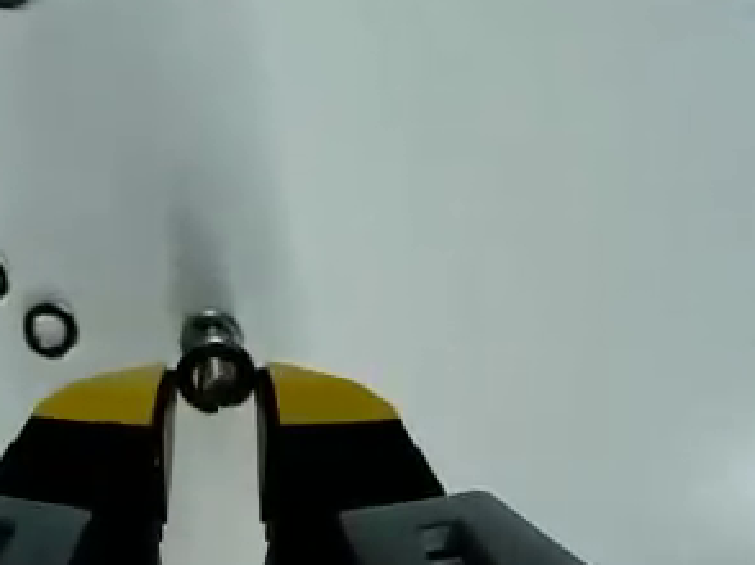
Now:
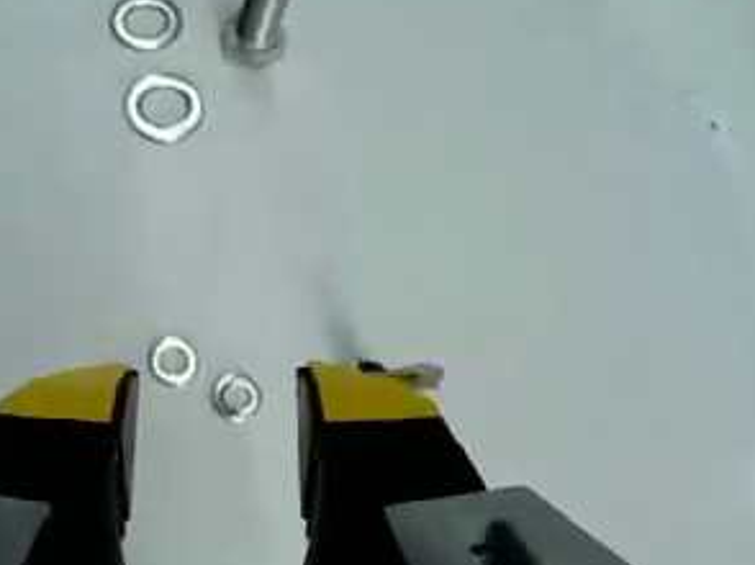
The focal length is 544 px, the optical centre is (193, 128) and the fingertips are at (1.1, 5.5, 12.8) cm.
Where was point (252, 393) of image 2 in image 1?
[69, 325]
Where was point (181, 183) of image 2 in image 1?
[21, 58]
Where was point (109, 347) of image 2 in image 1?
out of view
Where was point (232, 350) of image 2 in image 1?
[52, 275]
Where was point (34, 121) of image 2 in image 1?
out of view
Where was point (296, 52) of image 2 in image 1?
out of view
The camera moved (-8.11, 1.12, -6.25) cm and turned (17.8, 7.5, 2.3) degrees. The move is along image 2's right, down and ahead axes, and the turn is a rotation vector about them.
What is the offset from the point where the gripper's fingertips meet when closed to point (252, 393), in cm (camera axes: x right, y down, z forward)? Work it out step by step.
In image 1: (69, 325)
Lens distortion: large, but it has little effect on this depth
Without the rotation = (69, 325) rotated by (-17.8, -7.5, -2.3) degrees = (-28, 572)
Shift in x = -28 − 252 = -280 px
Pixels from centre = -28 − 193 = -221 px
Depth = (focal length × move right − pixels from centre × move ahead) ÷ shift = (544 × (-8.11) − (-221) × (-6.25)) ÷ (-280) = (-4411.84 − 1381.25) ÷ (-280) = -5793.09 ÷ (-280) = 20.7 cm
Right of the camera ≈ 2.5 cm
Down from the camera ≈ 11.1 cm
Offset = (right, down, depth) − fingertips = (2.5, 11.1, 20.7) − (1.1, 5.5, 12.8) = (1.4, 5.6, 7.9) cm
Between the fingers? no
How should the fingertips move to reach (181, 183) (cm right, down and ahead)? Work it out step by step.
In image 1: (21, 58)
Lens distortion: small
Without the rotation = (21, 58) rotated by (-17.8, -7.5, -2.3) degrees = (-63, 239)
Shift in x = -63 − 181 = -244 px
Pixels from centre = -63 − 193 = -256 px
Depth = (focal length × move right − pixels from centre × move ahead) ÷ shift = (544 × (-8.11) − (-256) × (-6.25)) ÷ (-244) = (-4411.84 − 1600) ÷ (-244) = -6011.84 ÷ (-244) = 24.6 cm
Right of the camera = (x − centre x) × depth ÷ focal length = (181 − 193) × 24.6 ÷ 544 = -0.5 cm
Down from the camera = (y − centre y) × depth ÷ focal length = (183 − 128) × 24.6 ÷ 544 = 2.5 cm
Offset = (right, down, depth) − fingertips = (-0.5, 2.5, 24.6) − (1.1, 5.5, 12.8) = (-1.6, -3.0, 11.8) cm
Between the fingers? no
